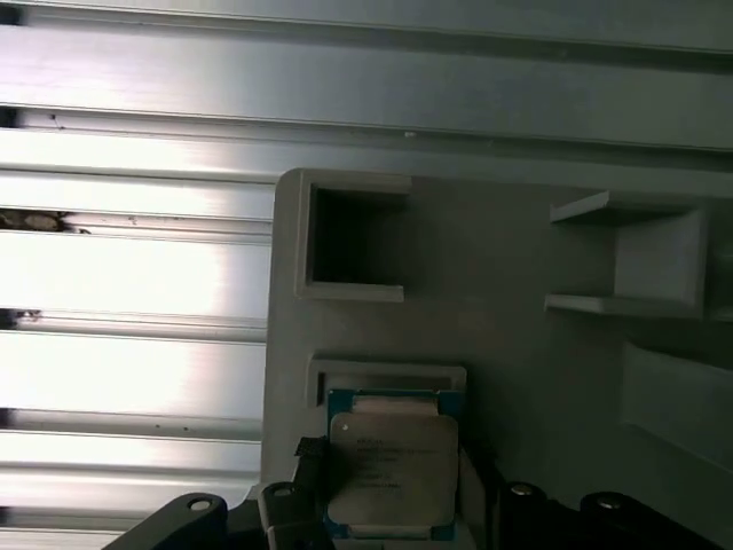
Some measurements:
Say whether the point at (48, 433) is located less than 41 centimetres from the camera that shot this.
Yes.
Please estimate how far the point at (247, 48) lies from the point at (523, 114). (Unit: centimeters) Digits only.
11.2
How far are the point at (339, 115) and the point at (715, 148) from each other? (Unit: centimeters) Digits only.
15.3
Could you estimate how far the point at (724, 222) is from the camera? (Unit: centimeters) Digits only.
17.8
